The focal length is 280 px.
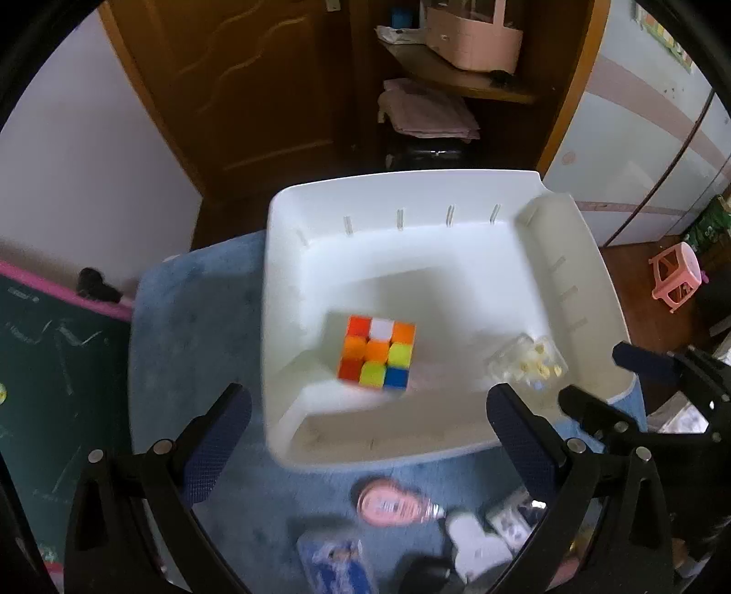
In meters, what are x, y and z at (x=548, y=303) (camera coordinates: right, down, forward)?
(0.203, -0.003, 0.268)

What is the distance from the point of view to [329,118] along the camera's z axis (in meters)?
0.95

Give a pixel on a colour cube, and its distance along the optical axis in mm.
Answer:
(377, 352), 210 mm

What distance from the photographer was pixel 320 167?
1.18m

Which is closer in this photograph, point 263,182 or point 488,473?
point 488,473

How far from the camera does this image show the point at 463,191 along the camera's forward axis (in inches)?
10.28

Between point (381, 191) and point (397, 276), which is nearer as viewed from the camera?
point (381, 191)

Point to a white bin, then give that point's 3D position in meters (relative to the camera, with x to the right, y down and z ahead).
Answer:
(283, 320), at (-0.069, 0.012, 0.228)

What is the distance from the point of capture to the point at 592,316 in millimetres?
212

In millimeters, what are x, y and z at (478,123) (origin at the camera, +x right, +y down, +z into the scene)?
(351, -575, 697)

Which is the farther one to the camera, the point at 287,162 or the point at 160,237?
the point at 287,162

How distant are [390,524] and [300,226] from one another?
301mm

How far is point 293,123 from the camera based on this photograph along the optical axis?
0.94 metres

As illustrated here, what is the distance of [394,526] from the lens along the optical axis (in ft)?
0.65

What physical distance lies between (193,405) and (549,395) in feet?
1.21

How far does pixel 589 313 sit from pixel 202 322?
16.46 inches

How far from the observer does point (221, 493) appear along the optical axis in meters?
0.21

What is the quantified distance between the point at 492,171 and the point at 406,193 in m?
0.09

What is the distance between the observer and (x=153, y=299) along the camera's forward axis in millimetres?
301
